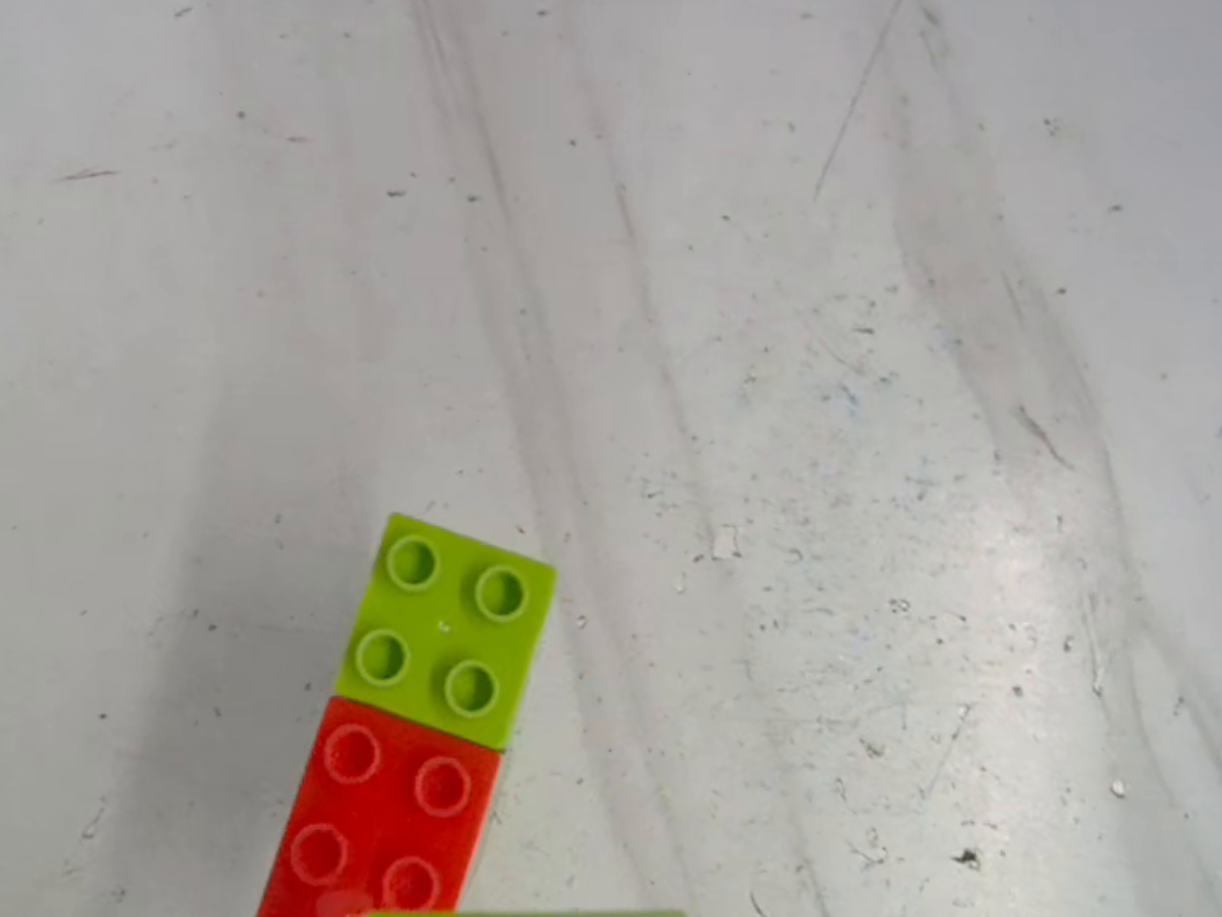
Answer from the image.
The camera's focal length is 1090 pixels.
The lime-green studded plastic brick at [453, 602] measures 1.2 inches across.
